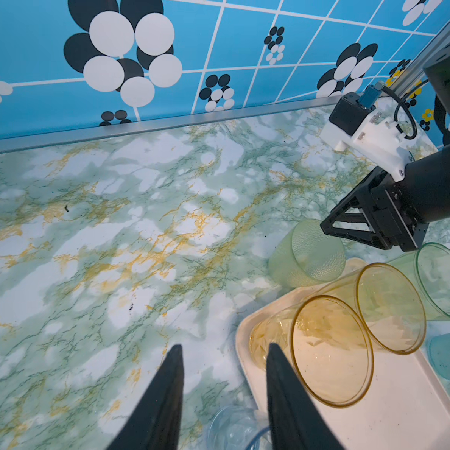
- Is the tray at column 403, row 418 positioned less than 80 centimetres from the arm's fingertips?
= yes
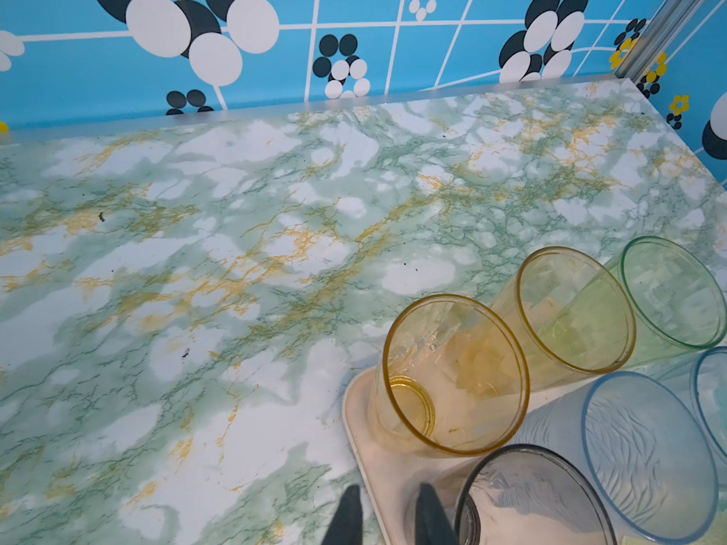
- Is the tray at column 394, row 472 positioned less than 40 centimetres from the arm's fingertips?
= yes
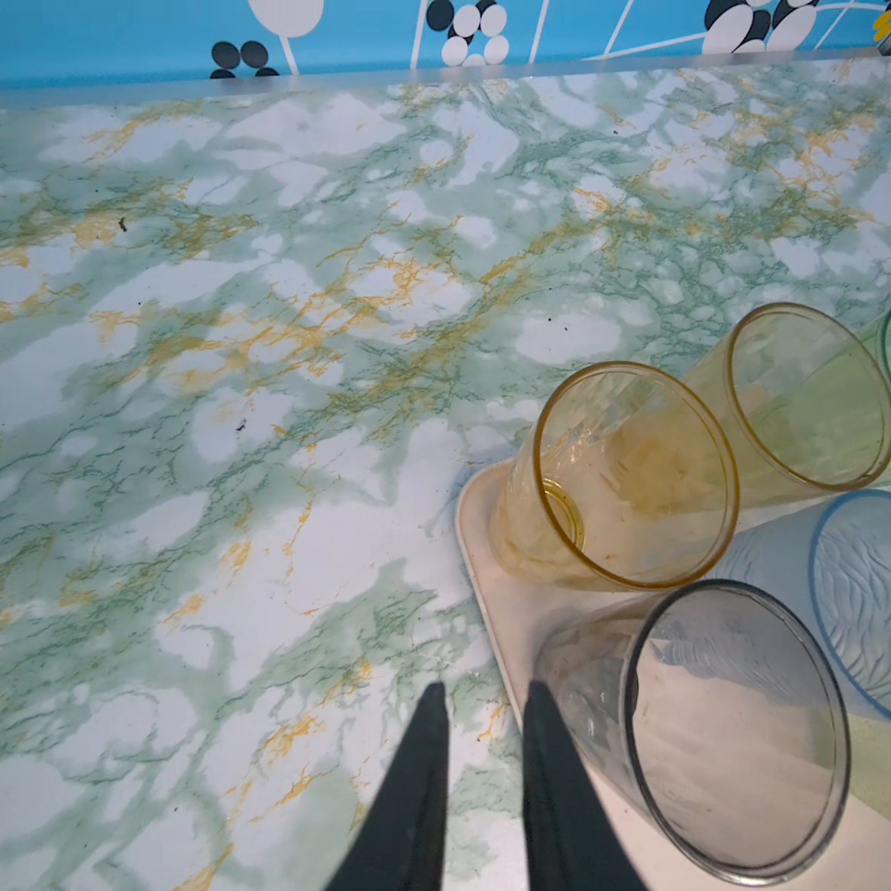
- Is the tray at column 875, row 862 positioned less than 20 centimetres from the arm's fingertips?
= no
